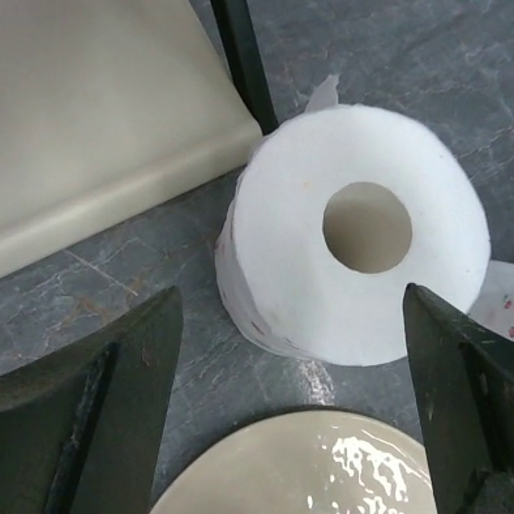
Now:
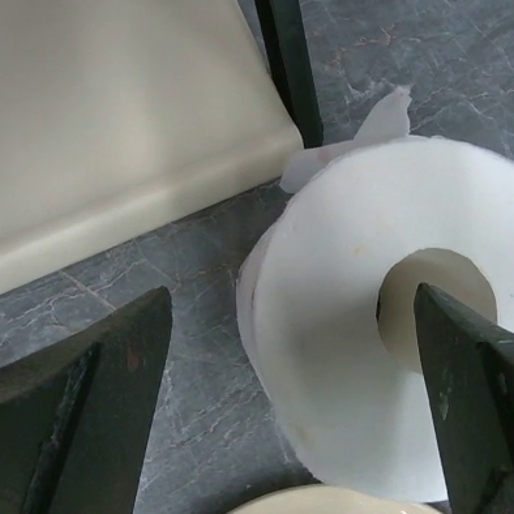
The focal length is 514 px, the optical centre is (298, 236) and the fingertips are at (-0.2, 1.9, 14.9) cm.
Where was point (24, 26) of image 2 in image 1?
[30, 51]
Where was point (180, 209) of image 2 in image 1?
[165, 192]
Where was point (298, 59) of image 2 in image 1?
[254, 67]
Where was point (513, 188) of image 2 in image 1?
[419, 139]
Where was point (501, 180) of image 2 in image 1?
[410, 134]
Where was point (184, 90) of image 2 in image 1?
[164, 96]
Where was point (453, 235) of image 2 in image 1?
[376, 173]
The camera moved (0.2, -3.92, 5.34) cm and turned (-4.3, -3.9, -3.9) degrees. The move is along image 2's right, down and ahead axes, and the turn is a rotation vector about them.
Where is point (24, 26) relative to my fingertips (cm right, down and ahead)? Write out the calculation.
In image 1: (30, 51)
Lens distortion: small
With the camera's turn undone = (30, 51) rotated by (4.3, 3.9, 3.9) degrees = (80, -4)
Disparity in x = 80 - 24 = 56 px
Pixels from centre = 80 - 298 = -218 px
Depth = (focal length * move right - pixels from centre * move ahead) / disparity = (514 * 0.2 - (-218) * 5.34) / 56 = (102.8 - (-1164.12)) / 56 = 1266.92 / 56 = 22.6 cm
Right of the camera ~ -12.3 cm
Down from the camera ~ -9.3 cm
From the fingertips = (right, down, depth) - fingertips = (-12.3, -9.3, 22.6) - (-0.2, 1.9, 14.9) = (-12.1, -11.2, 7.7) cm
Between the fingers? no
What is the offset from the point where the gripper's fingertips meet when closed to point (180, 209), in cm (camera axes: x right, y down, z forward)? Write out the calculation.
In image 1: (165, 192)
Lens distortion: small
With the camera's turn undone = (165, 192) rotated by (4.3, 3.9, 3.9) degrees = (205, 146)
Disparity in y = 146 - 209 = -63 px
Pixels from centre = 146 - 236 = -90 px
Depth = (focal length * move down - pixels from centre * move ahead) / disparity = (514 * (-3.92) - (-90) * 5.34) / (-63) = (-2014.88 - (-480.6)) / (-63) = -1534.28 / (-63) = 24.4 cm
Right of the camera = (x - centre x) * depth / focal length = (180 - 298) * 24.4 / 514 = -5.6 cm
Down from the camera = (y - centre y) * depth / focal length = (209 - 236) * 24.4 / 514 = -1.3 cm
From the fingertips = (right, down, depth) - fingertips = (-5.6, -1.3, 24.4) - (-0.2, 1.9, 14.9) = (-5.4, -3.2, 9.5) cm
Between the fingers? no
